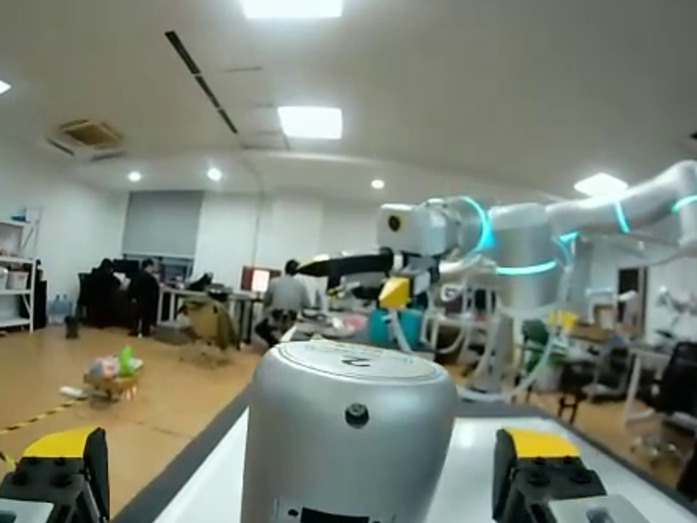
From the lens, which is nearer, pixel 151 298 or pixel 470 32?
pixel 470 32

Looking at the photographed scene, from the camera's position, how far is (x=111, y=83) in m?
2.068

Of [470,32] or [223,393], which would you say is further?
[223,393]

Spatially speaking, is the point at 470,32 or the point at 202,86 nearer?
the point at 470,32

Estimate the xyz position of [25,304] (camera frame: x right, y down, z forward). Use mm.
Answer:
(-4242, 463, 2812)

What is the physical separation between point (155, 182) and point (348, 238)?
10.715 ft

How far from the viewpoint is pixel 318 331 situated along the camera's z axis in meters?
1.580

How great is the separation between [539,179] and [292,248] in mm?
3679

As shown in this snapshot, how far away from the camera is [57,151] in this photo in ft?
9.822

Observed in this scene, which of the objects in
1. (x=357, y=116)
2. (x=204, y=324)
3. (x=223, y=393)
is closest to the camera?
(x=223, y=393)

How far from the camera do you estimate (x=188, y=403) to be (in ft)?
7.044

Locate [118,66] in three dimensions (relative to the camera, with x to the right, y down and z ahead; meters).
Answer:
(-1.764, -1.656, 1.856)

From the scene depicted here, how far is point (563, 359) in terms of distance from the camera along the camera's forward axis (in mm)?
1789

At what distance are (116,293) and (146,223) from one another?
133.7 cm

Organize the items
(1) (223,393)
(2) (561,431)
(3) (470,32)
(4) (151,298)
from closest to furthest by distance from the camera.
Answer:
(2) (561,431)
(3) (470,32)
(1) (223,393)
(4) (151,298)

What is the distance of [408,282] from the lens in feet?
1.195

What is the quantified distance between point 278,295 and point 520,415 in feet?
11.968

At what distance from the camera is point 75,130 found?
2715mm

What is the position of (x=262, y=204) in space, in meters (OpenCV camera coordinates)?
(-1.324, -0.908, 5.014)

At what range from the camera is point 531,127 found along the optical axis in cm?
262.0

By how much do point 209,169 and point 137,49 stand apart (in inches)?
102.06

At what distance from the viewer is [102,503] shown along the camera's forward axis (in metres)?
0.053

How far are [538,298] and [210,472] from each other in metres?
0.494
